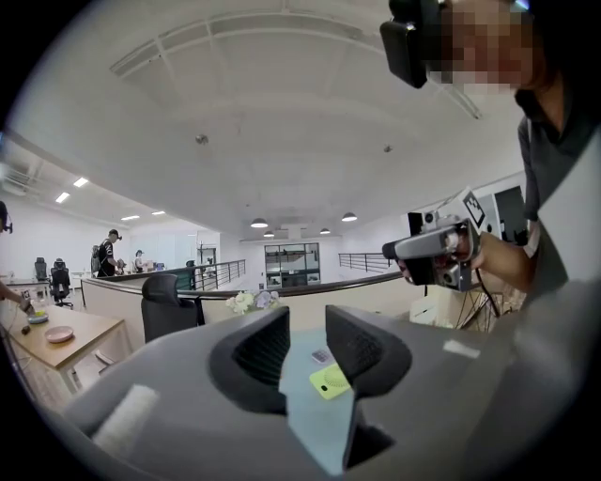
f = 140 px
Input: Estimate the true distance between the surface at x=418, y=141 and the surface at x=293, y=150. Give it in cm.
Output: approx 297.5 cm
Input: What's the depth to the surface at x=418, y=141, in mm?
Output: It's about 2363 mm away.
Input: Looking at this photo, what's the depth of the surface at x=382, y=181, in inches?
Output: 156.7 in, roughly.
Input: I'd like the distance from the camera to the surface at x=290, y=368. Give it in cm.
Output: The depth is 47.8 cm.
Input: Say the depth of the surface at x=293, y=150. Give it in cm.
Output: 291.3 cm.
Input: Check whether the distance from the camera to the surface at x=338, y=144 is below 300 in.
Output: Yes.
